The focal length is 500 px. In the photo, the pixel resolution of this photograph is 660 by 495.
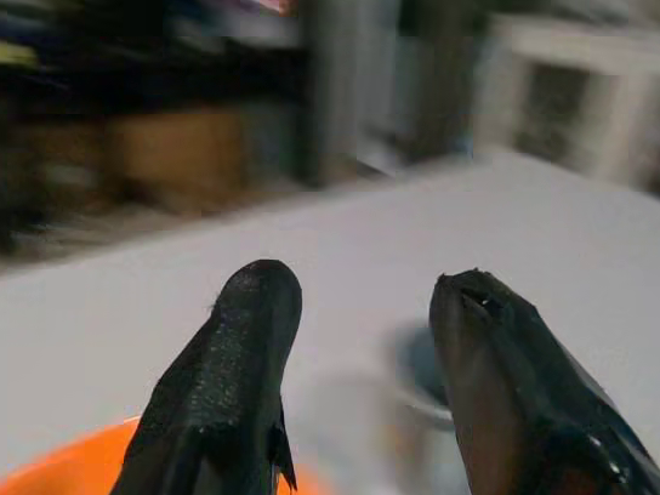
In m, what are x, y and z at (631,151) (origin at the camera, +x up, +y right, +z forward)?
(0.181, 0.568, 0.932)

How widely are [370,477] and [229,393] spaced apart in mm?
235

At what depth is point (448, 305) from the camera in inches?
3.49

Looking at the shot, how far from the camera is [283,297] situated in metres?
0.078

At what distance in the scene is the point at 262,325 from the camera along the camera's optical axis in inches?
2.85

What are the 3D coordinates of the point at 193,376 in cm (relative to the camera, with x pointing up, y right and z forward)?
(-1.6, -1.7, 6.2)

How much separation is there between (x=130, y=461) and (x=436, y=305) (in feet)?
0.195

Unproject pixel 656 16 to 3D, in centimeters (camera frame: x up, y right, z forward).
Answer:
(41.9, 59.2, 89.8)

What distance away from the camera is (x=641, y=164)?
0.928 m

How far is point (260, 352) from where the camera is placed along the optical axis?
6.8 cm

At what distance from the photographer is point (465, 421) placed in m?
0.082

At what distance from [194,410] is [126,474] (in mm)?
11

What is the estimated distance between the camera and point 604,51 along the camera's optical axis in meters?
0.895

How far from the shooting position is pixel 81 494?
21.7cm

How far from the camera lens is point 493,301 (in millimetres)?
79
